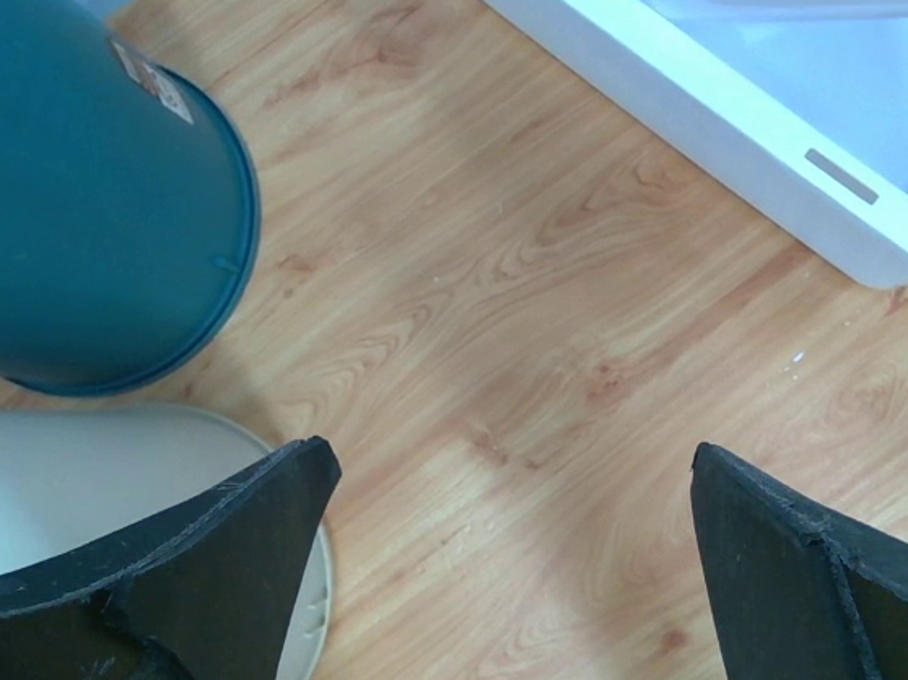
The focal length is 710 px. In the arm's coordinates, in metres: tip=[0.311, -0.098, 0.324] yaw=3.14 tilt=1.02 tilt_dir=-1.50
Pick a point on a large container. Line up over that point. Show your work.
Large container: at (33, 210)
Going straight down, the gripper lands at: (555, 465)
Gap right in the image ≈ -0.228 m
Gap up in the image ≈ 0.110 m
Image right, in the arm's axes = (cos(yaw), sin(yaw)) = (cos(3.14), sin(3.14)) = (-1.000, 0.002)
Image up, in the arm's axes = (-sin(yaw), cos(yaw)) = (-0.002, -1.000)
Move = gap right · image right + gap up · image up = -0.228 · (-1.000, 0.002) + 0.110 · (-0.002, -1.000) = (0.228, -0.110) m
Target = tip + move = (0.311, -0.098) + (0.228, -0.110) = (0.539, -0.208) m
Distance to move = √(0.228² + (-0.110)²) = 0.253 m
Lined up to begin with (within 0.02 m)? 0.253 ≥ 0.02, so no
